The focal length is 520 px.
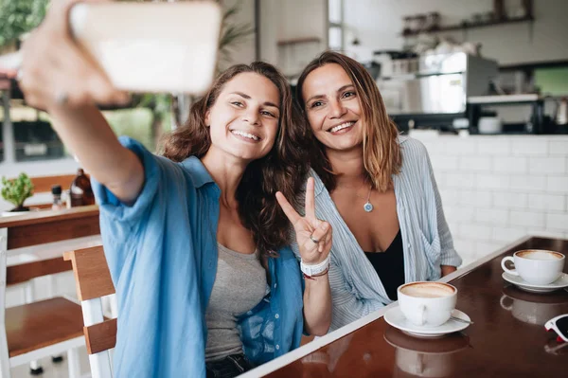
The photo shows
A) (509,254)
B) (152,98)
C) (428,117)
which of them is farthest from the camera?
(152,98)

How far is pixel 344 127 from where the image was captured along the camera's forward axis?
175 centimetres

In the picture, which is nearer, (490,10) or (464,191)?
(464,191)

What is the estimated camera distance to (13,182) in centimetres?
276

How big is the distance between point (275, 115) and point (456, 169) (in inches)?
97.6

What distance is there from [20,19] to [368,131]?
419cm

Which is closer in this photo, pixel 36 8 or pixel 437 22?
pixel 36 8

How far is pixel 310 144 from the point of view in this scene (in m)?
1.76

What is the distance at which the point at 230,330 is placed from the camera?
1392mm

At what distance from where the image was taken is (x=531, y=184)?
10.9 ft

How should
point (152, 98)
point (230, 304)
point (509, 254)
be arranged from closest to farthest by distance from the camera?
point (230, 304)
point (509, 254)
point (152, 98)

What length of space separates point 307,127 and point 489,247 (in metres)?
2.31

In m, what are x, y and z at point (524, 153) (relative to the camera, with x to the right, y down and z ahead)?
(1.54, -0.23, 3.35)

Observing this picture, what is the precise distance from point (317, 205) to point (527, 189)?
7.16 ft

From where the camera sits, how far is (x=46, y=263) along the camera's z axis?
2.57 meters

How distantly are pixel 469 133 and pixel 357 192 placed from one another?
2167 mm

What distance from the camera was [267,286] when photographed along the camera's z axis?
1.47 meters

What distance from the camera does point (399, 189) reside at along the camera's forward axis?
1.84 meters

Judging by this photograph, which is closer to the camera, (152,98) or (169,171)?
(169,171)

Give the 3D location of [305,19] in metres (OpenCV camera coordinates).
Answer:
(0.28, -2.20, 6.78)

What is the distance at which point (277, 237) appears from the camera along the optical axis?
4.89ft

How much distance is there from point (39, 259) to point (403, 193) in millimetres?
1826

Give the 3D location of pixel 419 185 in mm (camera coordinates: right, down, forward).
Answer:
(494, -14, 1898)
